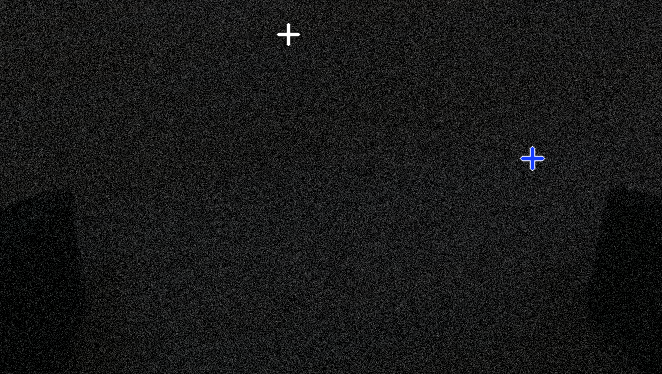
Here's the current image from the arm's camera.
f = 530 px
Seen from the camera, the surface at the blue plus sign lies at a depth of 12.2cm.
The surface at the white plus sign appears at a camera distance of 13.2cm.
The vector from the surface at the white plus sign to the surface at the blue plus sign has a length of 6.6cm.
